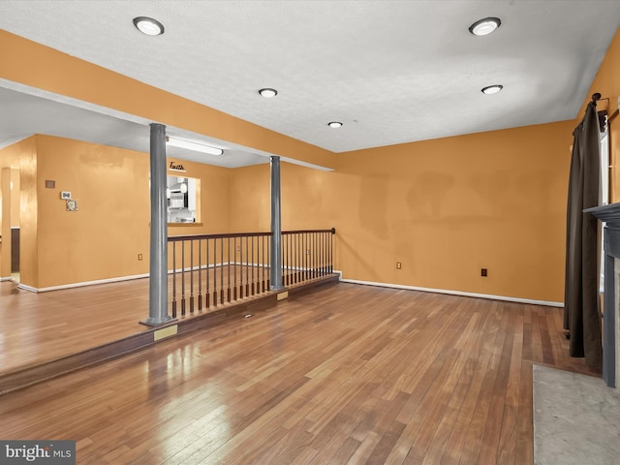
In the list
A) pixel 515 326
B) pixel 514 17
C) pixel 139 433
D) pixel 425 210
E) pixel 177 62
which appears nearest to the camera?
pixel 139 433

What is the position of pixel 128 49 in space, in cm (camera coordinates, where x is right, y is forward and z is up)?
(-140, 240, 141)

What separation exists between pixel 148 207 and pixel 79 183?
1216 mm

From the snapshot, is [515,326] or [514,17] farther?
[515,326]

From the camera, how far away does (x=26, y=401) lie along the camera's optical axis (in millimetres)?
2027

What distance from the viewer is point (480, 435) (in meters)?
1.71

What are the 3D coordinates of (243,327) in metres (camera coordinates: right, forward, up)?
(-0.74, 3.48, -1.07)

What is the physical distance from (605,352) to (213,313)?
3514mm

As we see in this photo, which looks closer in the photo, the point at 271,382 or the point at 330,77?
the point at 271,382

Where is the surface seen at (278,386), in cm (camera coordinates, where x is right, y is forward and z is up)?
(-22, 222, -109)

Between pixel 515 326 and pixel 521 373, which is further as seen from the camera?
pixel 515 326

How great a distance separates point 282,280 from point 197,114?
2674 millimetres

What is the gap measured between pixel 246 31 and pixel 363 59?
38.6 inches

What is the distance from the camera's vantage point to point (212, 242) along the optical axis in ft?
24.6

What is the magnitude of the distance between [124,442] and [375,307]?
3.22m

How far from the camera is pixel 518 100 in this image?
3465mm

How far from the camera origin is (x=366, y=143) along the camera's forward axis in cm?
543

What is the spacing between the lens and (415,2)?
190cm

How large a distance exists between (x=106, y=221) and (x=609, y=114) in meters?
6.79

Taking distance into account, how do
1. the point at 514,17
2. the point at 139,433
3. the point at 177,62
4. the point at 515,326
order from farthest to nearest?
1. the point at 515,326
2. the point at 177,62
3. the point at 514,17
4. the point at 139,433

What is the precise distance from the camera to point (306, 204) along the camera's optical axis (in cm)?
661

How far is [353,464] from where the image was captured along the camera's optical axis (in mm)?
1491

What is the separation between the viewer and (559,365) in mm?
2541
